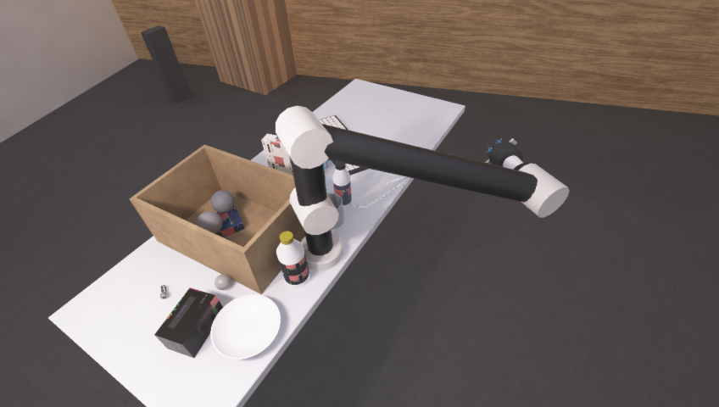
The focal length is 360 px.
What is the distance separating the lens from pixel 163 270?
0.968 m

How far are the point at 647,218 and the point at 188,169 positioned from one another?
222.5cm

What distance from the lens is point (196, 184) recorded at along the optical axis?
3.568ft

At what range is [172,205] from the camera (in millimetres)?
1035

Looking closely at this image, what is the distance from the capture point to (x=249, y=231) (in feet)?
3.460

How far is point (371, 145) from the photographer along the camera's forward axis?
726 millimetres

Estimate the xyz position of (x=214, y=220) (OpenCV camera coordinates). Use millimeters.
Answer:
(-390, 45, 981)

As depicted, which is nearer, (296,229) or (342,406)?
(296,229)

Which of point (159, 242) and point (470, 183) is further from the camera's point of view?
point (159, 242)

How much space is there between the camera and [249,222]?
1.079 meters

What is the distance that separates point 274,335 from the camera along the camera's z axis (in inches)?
31.57

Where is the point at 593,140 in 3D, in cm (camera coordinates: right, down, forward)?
(157.5, -42.6, 245.0)

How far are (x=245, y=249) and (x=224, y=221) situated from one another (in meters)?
0.293

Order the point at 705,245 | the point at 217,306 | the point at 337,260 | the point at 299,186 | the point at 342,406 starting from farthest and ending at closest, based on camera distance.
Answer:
the point at 705,245 → the point at 342,406 → the point at 337,260 → the point at 217,306 → the point at 299,186

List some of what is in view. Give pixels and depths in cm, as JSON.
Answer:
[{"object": "box", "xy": [189, 322], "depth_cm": 78.3}, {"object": "ball", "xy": [222, 281], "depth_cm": 89.5}, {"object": "bottle", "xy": [292, 261], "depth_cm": 83.9}]

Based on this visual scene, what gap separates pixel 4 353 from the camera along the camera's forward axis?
1.531 meters

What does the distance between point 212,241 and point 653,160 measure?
263.8 centimetres

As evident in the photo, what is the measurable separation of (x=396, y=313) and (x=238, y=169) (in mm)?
948
